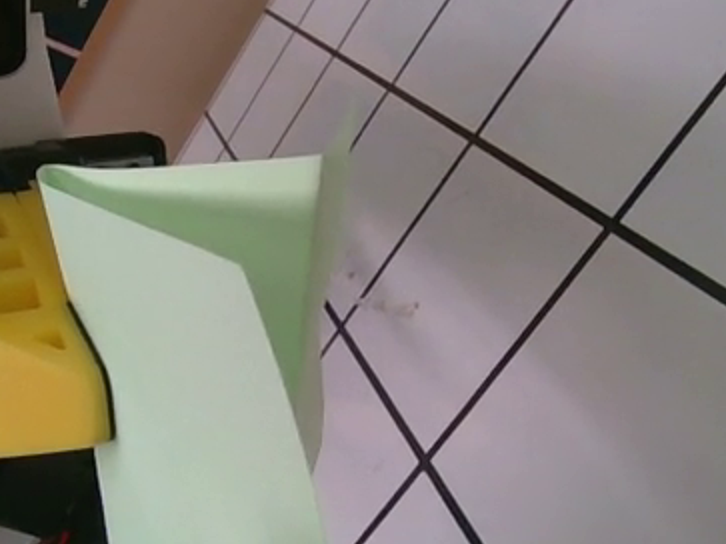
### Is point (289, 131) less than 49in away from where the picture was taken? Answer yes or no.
Yes.

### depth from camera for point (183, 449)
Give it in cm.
~11.2cm.

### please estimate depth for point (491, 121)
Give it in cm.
~33.7cm.

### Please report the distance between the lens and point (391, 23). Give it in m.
~0.464m.

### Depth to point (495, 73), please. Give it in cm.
~35.3cm.

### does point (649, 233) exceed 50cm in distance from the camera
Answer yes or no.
No.

